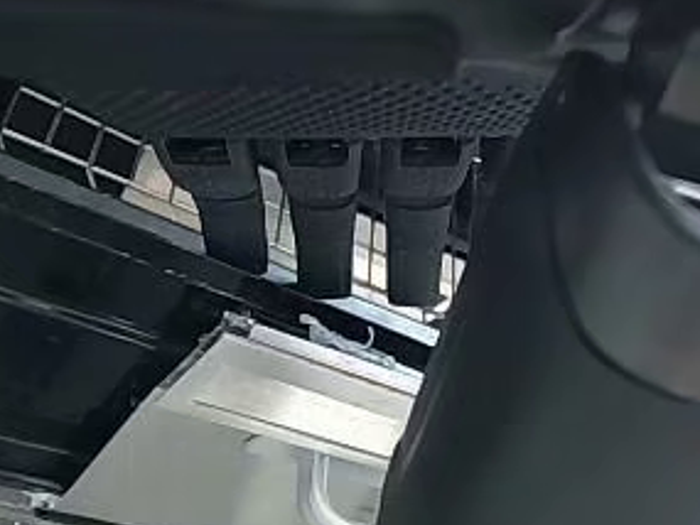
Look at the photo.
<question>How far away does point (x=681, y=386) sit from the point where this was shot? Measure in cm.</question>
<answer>5.3</answer>
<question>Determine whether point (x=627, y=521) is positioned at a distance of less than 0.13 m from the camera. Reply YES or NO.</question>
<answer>YES</answer>
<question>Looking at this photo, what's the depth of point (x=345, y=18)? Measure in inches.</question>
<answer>2.3</answer>
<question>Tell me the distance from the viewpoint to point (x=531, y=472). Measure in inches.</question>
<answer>2.4</answer>
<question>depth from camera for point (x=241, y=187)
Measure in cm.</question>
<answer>14.1</answer>
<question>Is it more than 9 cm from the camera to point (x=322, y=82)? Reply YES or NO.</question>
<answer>NO</answer>
